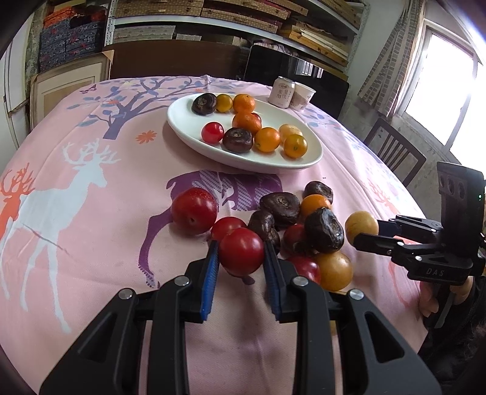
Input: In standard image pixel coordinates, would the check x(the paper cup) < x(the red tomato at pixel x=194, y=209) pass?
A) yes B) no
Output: B
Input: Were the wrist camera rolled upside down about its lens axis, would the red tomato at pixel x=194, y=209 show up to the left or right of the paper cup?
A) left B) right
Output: B
